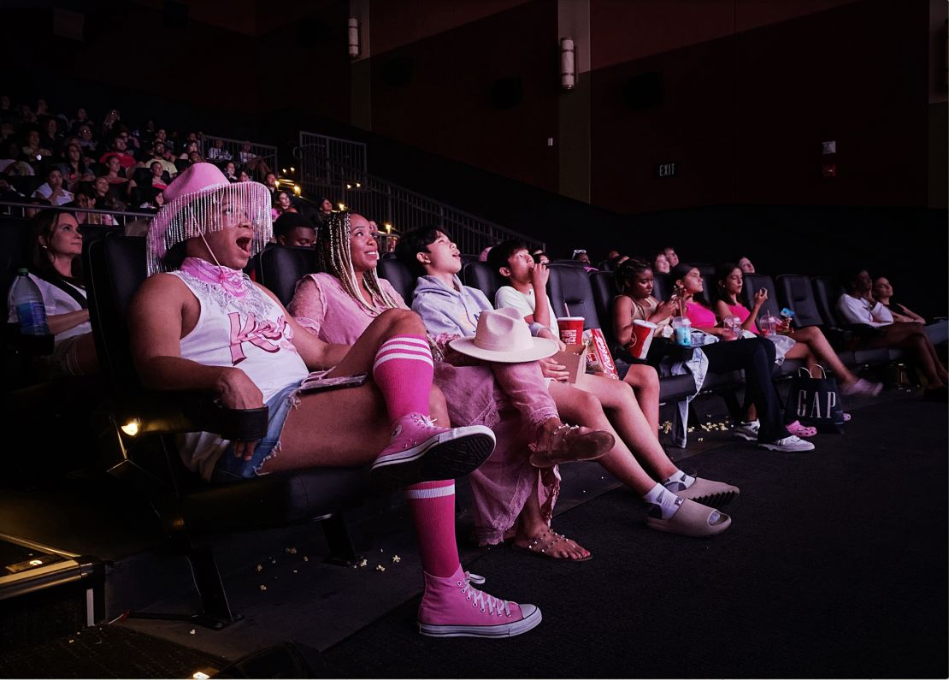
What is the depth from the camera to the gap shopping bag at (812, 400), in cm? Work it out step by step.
Opposite edges: (804, 368), (805, 425)
Actual size parallel to the image plane ≈ 26.9 cm
Size in the image = sqrt((805 - 804)^2 + (425 - 368)^2) = 57 px
Focal length ≈ 710 px
Distance = focal length * actual size / size in the image = 710 * 26.9 / 57 = 335.1 cm
